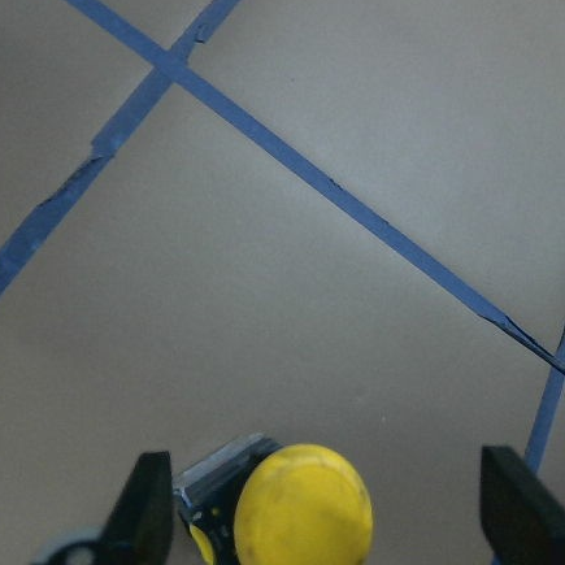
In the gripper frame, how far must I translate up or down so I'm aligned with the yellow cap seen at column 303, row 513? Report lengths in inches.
down by 0.8 inches
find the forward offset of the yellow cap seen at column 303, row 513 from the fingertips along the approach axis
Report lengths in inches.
approx. 0.6 inches
